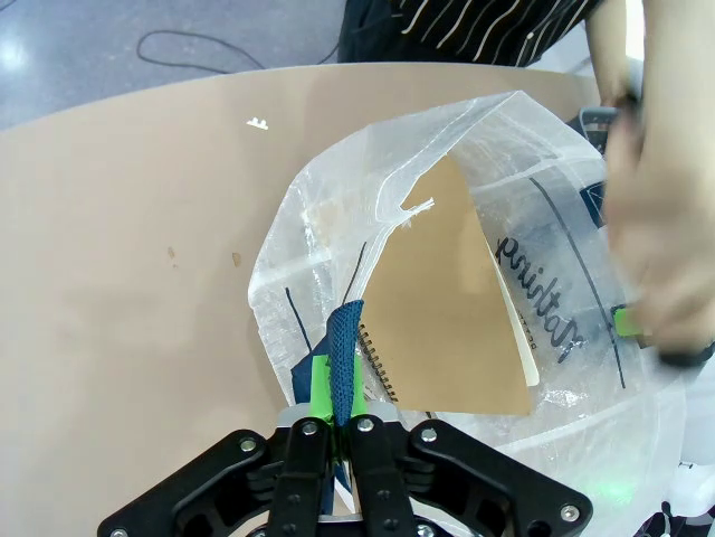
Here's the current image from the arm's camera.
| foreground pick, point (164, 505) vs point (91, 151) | Point (164, 505). |
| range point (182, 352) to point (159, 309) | 44 millimeters. |
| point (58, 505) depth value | 263 millimeters. |
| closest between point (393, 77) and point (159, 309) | Point (159, 309). |
